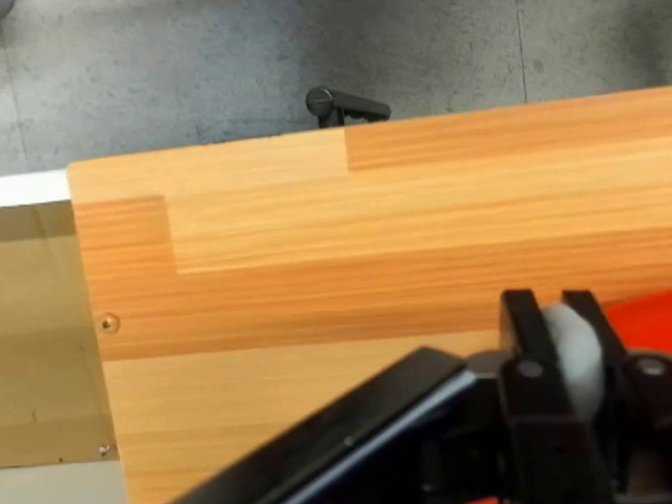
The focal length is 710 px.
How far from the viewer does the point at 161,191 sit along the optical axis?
272 millimetres

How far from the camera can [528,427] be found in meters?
0.10

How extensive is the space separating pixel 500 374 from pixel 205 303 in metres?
0.17

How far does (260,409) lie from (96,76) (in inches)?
28.27

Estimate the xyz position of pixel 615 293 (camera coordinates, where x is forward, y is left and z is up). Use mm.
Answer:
(237, -97, -14)

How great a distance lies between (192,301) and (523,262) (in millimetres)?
124

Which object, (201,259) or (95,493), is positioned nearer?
(201,259)

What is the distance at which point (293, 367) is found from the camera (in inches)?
10.67

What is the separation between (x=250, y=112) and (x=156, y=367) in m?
0.61

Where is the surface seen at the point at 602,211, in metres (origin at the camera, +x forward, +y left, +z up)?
(0.233, -0.091, 0.014)

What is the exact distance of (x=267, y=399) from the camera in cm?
27.6

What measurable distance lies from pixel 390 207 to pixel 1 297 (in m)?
0.24

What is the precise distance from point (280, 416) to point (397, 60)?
59.7cm

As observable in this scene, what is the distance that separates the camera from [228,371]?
277mm

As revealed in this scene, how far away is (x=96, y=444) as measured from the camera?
1.363 ft

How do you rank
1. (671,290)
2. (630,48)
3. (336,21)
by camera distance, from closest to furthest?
1. (671,290)
2. (630,48)
3. (336,21)

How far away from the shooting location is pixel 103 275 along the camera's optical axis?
283mm

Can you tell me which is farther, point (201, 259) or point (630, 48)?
point (630, 48)

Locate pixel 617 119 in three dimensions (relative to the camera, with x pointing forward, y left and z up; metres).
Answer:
(0.227, -0.093, 0.044)

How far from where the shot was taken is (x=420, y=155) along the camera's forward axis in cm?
24.6

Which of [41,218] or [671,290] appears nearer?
[671,290]

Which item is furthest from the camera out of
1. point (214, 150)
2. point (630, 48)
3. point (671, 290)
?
point (630, 48)

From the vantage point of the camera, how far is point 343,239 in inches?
10.16
